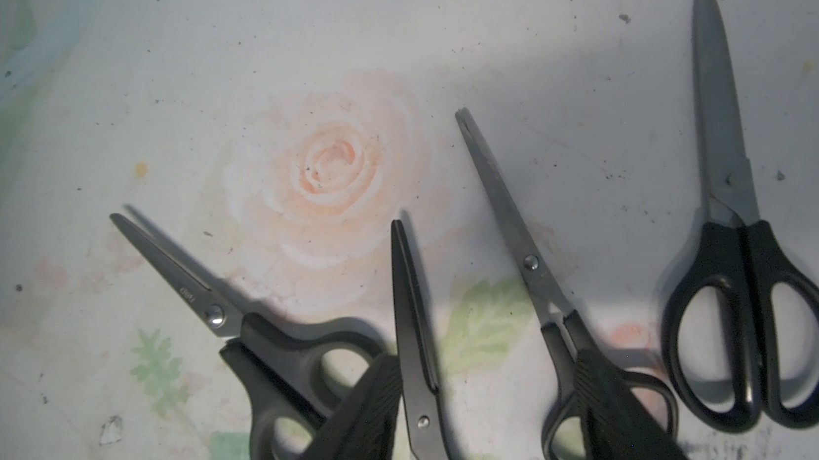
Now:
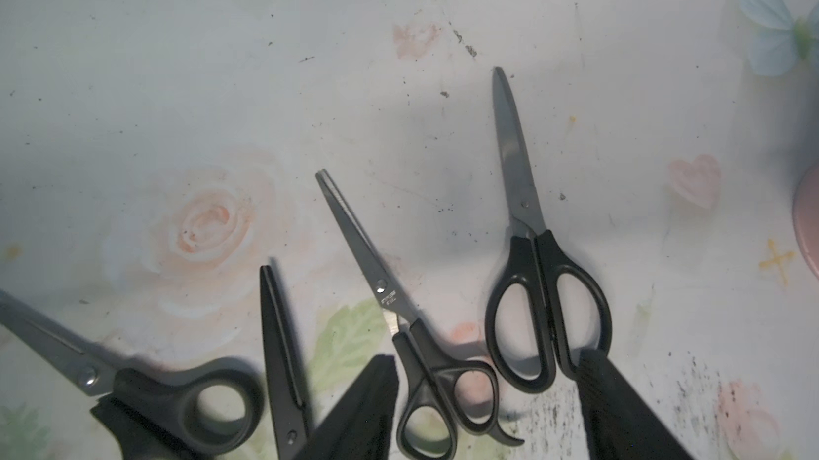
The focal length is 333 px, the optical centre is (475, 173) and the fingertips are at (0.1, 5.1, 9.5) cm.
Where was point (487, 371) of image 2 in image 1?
[663, 392]
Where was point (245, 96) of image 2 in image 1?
[373, 8]
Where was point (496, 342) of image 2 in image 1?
[678, 357]
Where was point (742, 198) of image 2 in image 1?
out of view
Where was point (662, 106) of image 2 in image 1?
out of view
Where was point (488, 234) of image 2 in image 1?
[671, 215]
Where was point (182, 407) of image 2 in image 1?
[307, 365]
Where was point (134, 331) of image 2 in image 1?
[257, 273]
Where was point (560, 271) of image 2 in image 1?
[777, 280]
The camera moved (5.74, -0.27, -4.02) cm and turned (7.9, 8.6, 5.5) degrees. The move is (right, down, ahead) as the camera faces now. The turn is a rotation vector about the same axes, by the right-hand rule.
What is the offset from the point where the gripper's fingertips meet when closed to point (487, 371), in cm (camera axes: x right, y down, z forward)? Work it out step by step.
Same point in image 1: (663, 392)
Lens distortion: small
Without the rotation = (663, 392) rotated by (-7.9, -8.6, -5.5) degrees = (639, 425)
Shift in x = 639 − 487 = 152 px
Pixels from centre = 639 − 475 = 164 px
Depth = (focal length × move right − pixels from centre × move ahead) ÷ shift = (333 × 5.74 − 164 × (-4.02)) ÷ 152 = (1911.42 − (-659.28)) ÷ 152 = 2570.7 ÷ 152 = 16.9 cm
Right of the camera ≈ 0.5 cm
Down from the camera ≈ 9.4 cm
Offset = (right, down, depth) − fingertips = (0.5, 9.4, 16.9) − (0.1, 5.1, 9.5) = (0.4, 4.3, 7.4) cm
Between the fingers? no
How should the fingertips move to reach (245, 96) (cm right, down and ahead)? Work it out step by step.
Same point in image 1: (373, 8)
Lens distortion: small
Without the rotation = (373, 8) rotated by (-7.9, -8.6, -5.5) degrees = (309, 66)
Shift in x = 309 − 245 = 64 px
Pixels from centre = 309 − 475 = -166 px
Depth = (focal length × move right − pixels from centre × move ahead) ÷ shift = (333 × 5.74 − (-166) × (-4.02)) ÷ 64 = (1911.42 − 667.32) ÷ 64 = 1244.1 ÷ 64 = 19.4 cm
Right of the camera ≈ -13.5 cm
Down from the camera ≈ -4.2 cm
Offset = (right, down, depth) − fingertips = (-13.5, -4.2, 19.4) − (0.1, 5.1, 9.5) = (-13.6, -9.3, 9.9) cm
Between the fingers? no
